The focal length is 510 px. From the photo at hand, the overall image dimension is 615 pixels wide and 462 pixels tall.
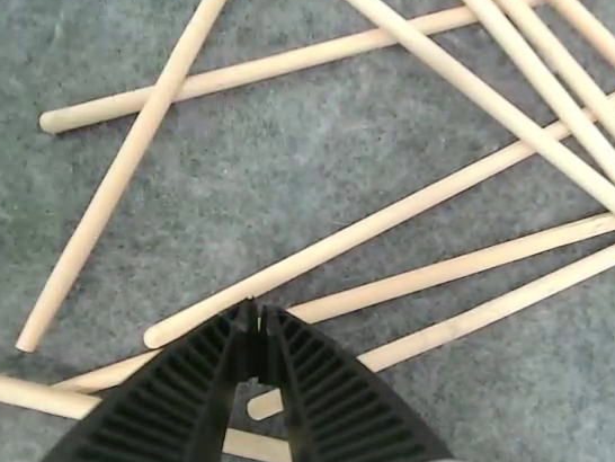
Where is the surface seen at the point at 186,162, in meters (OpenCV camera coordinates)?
(-0.035, -0.019, 0.144)

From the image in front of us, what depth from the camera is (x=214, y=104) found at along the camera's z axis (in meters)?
0.15

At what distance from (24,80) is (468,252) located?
136 millimetres

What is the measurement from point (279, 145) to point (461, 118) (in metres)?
0.06

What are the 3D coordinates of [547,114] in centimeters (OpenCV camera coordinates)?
(7.5, -3.7, 16.5)

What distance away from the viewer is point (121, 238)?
0.454ft

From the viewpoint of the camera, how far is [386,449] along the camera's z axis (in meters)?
0.08

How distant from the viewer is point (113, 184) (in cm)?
13.7

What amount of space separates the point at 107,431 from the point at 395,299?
90 mm

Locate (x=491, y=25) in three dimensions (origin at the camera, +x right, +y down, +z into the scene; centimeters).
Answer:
(5.7, -6.3, 16.1)

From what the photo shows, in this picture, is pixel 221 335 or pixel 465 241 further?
pixel 465 241

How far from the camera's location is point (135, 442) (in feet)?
0.27

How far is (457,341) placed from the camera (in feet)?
0.49

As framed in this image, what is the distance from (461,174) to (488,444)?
78 mm

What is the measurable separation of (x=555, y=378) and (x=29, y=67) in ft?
0.57

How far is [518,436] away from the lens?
0.15 m

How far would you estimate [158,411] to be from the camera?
0.09 meters

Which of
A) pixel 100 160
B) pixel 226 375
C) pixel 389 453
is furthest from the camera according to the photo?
pixel 100 160

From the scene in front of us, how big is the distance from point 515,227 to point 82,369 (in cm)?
13.0

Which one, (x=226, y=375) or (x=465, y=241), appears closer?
(x=226, y=375)

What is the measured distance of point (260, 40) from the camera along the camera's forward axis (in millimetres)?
154

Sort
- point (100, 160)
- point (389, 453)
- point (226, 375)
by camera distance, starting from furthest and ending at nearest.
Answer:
point (100, 160), point (226, 375), point (389, 453)

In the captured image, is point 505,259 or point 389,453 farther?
point 505,259
